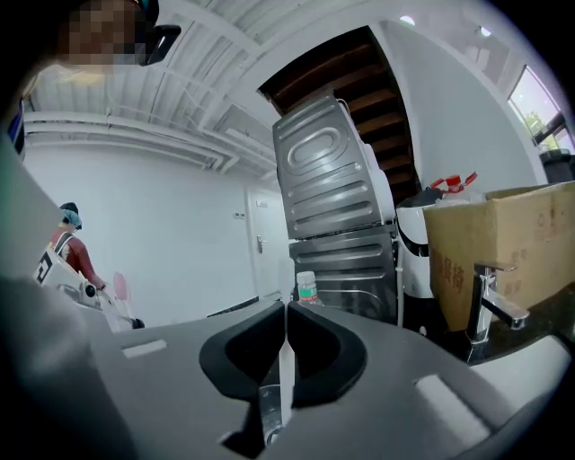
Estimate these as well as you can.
- nearer item, point (332,231) vs point (379,150): Point (332,231).
- dist point (379,150) to point (169,274): 2.93 meters.
- range point (269,205) to point (332,231): 2.32 meters.
- point (199,204) camera depth: 1.70 meters.
- nearer item, point (174,197) vs point (269,205): Point (174,197).
- nearer to lens (point (169,274) / point (375,199)): Point (375,199).
